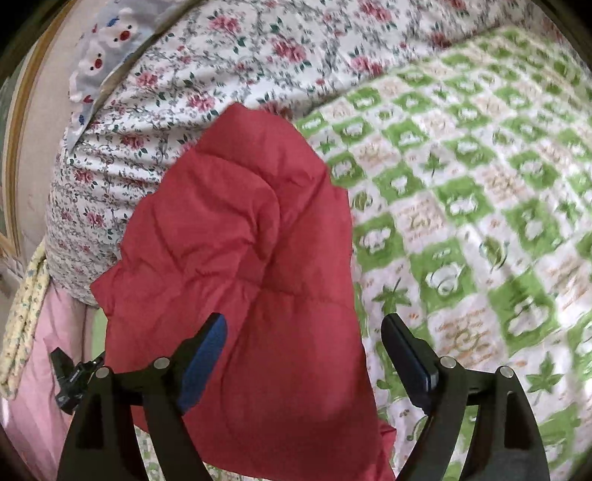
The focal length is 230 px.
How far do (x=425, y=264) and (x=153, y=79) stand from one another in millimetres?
424

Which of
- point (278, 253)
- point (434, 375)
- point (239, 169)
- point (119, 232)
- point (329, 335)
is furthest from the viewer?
point (119, 232)

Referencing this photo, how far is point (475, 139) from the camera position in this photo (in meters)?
0.15

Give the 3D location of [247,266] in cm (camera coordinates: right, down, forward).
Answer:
(-3.3, 1.7, 15.4)

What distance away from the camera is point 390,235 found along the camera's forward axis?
6.68 inches

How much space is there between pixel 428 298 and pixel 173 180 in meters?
0.22

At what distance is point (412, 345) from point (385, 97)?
277 mm

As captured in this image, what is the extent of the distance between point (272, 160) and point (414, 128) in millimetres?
154

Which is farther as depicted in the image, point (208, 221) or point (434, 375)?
point (208, 221)

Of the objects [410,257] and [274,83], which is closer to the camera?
[410,257]

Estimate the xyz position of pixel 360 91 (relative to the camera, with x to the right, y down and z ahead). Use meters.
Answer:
(0.085, -0.202, 0.257)

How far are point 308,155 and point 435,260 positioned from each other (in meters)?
0.12

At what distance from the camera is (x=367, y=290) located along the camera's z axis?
0.16 meters

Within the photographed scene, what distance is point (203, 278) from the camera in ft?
0.51

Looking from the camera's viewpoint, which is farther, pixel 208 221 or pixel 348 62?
pixel 348 62

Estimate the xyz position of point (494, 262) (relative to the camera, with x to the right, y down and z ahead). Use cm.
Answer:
(12.6, 1.2, 10.6)

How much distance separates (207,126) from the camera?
0.30 m

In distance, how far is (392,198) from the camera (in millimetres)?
185

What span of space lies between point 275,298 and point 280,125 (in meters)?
0.14

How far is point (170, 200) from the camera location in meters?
0.18

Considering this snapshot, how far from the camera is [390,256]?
0.16 m

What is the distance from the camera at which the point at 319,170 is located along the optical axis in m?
0.17

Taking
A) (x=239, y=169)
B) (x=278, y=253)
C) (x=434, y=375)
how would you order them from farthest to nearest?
(x=239, y=169) > (x=278, y=253) > (x=434, y=375)
